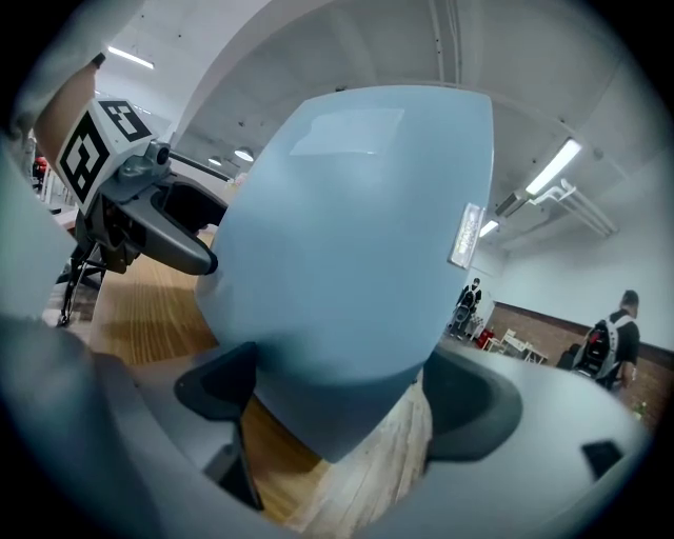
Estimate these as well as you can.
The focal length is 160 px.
Question: Is it the case that the point at (344, 254) lies farther from the camera than the point at (445, 299)? Write 1 for yes and 0 for no.
Answer: 1

Question: Give a pixel on a blue box, and its distance along the optical axis in cm.
Answer: (347, 253), 7 cm

Question: How far off is the point at (285, 327) from whoever took this picture? A rough figure will do.
Answer: 8 cm

